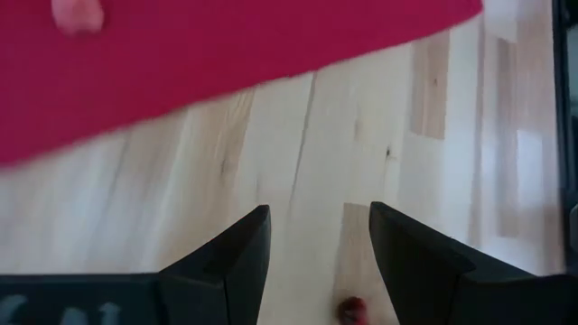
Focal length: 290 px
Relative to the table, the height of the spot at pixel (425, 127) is 0.0 in.
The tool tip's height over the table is 4.5 in.
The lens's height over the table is 8.6 in.
